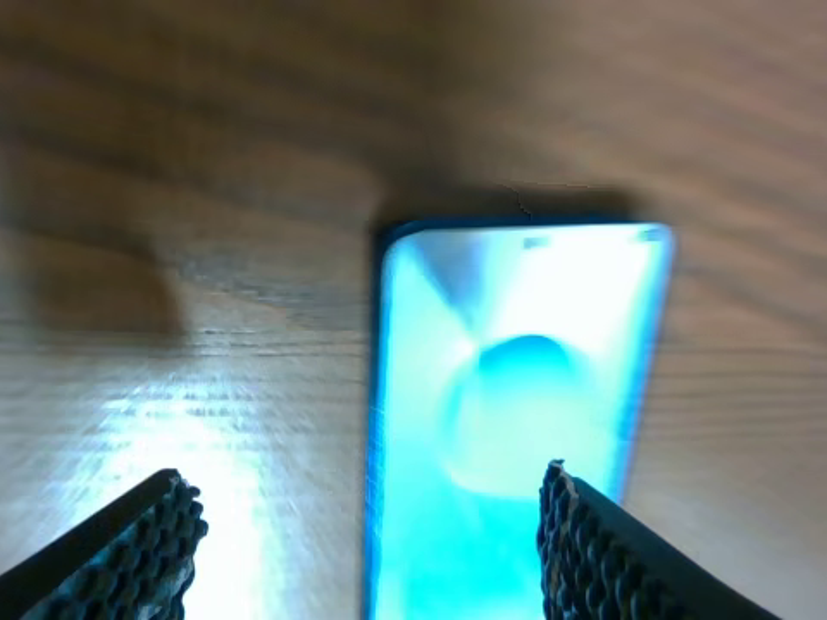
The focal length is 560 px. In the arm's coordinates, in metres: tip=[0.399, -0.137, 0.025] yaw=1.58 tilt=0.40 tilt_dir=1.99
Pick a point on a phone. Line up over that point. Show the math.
Phone: at (519, 309)
Spot straight below the gripper: (318, 426)
Offset right in the picture ~ 0.042 m
Offset up in the picture ~ 0.026 m
Picture right, in the arm's axes = (cos(yaw), sin(yaw)) = (cos(1.58), sin(1.58)) = (-0.009, 1.000)
Picture up, in the arm's axes = (-sin(yaw), cos(yaw)) = (-1.000, -0.009)
Move = offset right * picture right + offset up * picture up = 0.042 * (-0.009, 1.000) + 0.026 * (-1.000, -0.009) = (-0.026, 0.042) m
Target = tip + move = (0.399, -0.137) + (-0.026, 0.042) = (0.373, -0.095) m
Length of the move = sqrt((-0.026)**2 + 0.042**2) = 0.049 m
Lined up before the move (within 0.02 m)? 0.049 >= 0.02, so no
